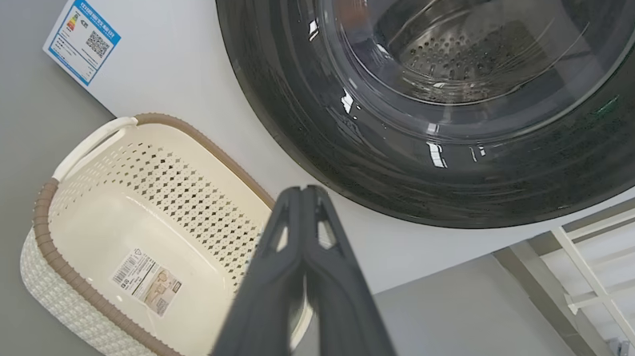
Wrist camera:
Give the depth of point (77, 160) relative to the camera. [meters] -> 0.354
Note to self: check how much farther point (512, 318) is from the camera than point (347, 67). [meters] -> 0.945
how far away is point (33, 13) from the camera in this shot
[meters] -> 0.522
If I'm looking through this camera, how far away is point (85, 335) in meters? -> 0.385
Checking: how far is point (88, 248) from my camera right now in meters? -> 0.467
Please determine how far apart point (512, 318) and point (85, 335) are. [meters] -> 1.341
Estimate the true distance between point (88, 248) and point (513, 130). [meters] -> 0.501
